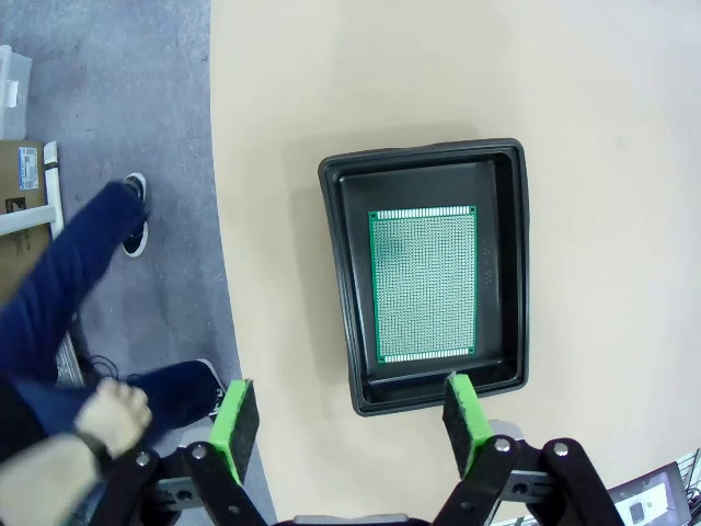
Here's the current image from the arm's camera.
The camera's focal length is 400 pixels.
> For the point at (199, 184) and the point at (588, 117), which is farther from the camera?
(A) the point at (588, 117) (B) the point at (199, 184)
B
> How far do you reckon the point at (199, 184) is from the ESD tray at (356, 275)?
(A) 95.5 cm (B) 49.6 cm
A
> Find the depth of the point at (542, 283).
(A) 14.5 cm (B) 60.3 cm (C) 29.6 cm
C
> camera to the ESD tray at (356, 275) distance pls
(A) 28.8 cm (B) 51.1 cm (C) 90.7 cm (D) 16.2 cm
A
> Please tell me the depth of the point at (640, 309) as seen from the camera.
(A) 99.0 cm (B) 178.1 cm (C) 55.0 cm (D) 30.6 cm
D
